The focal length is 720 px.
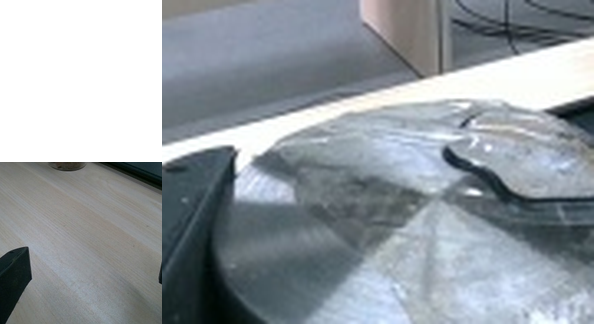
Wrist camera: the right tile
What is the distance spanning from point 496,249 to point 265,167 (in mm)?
30

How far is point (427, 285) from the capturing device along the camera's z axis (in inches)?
2.59

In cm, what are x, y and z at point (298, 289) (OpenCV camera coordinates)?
(-0.7, 1.2, 6.7)

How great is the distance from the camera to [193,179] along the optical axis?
87 millimetres

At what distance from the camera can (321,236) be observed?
7.2cm

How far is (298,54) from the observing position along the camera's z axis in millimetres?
2226

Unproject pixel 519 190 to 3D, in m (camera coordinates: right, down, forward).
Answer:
(0.015, 0.003, 0.074)

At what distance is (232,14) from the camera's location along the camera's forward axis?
8.450 ft

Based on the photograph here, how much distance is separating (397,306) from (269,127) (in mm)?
416

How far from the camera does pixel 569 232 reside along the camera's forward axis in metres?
0.070

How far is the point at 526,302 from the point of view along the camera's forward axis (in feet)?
0.210

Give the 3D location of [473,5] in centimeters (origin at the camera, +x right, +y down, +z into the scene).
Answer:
(30.8, -50.5, 229.9)

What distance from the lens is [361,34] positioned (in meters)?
2.322

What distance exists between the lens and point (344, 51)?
7.268 feet
